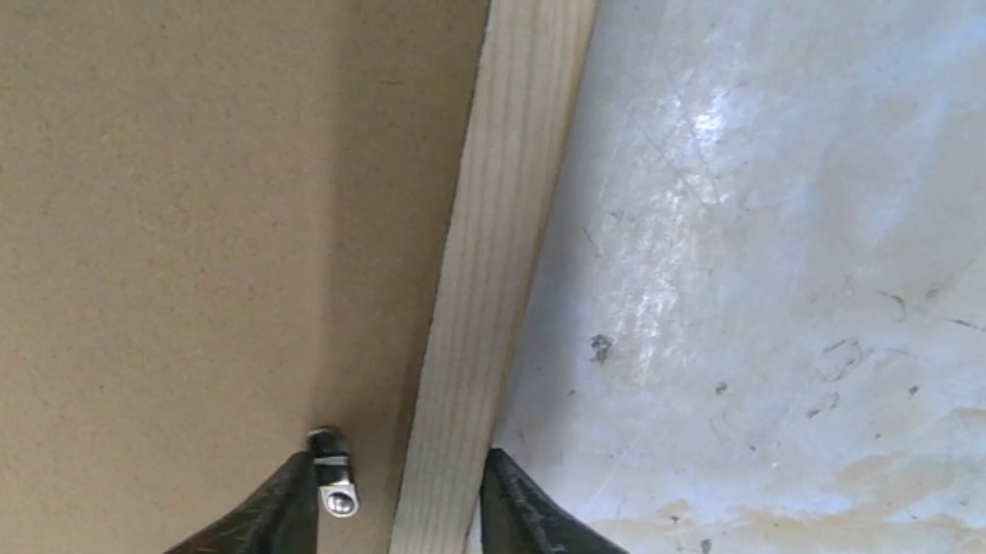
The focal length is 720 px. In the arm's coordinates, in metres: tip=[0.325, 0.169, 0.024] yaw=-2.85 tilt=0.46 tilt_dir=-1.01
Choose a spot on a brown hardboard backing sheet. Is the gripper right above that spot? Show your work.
Brown hardboard backing sheet: pixel (91, 173)
Where the gripper would land: (400, 462)
Offset right in the picture ≈ -0.058 m
Offset up in the picture ≈ 0.058 m
Picture right, in the arm's axes = (cos(yaw), sin(yaw)) = (cos(-2.85), sin(-2.85)) = (-0.958, -0.287)
Picture up, in the arm's axes = (-sin(yaw), cos(yaw)) = (0.287, -0.958)
Move = offset right × picture right + offset up × picture up = -0.058 × (-0.958, -0.287) + 0.058 × (0.287, -0.958) = (0.072, -0.039) m
Target = tip + move = (0.325, 0.169) + (0.072, -0.039) = (0.397, 0.130) m
Distance to move = √(0.072² + (-0.039)²) = 0.082 m
Lined up (within 0.02 m)? 0.082 ≥ 0.02, so no
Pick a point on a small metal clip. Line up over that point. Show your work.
Small metal clip: pixel (328, 449)
Where the gripper would land: (400, 462)
Offset right in the picture ≈ -0.016 m
Offset up in the picture ≈ 0.002 m
Picture right, in the arm's axes = (cos(yaw), sin(yaw)) = (cos(-2.85), sin(-2.85)) = (-0.958, -0.287)
Picture up, in the arm's axes = (-sin(yaw), cos(yaw)) = (0.287, -0.958)
Move = offset right × picture right + offset up × picture up = -0.016 × (-0.958, -0.287) + 0.002 × (0.287, -0.958) = (0.016, 0.003) m
Target = tip + move = (0.325, 0.169) + (0.016, 0.003) = (0.341, 0.172) m
Distance to move = √(0.016² + 0.003²) = 0.016 m
Lined up already (within 0.02 m)? 0.016 < 0.02, so yes
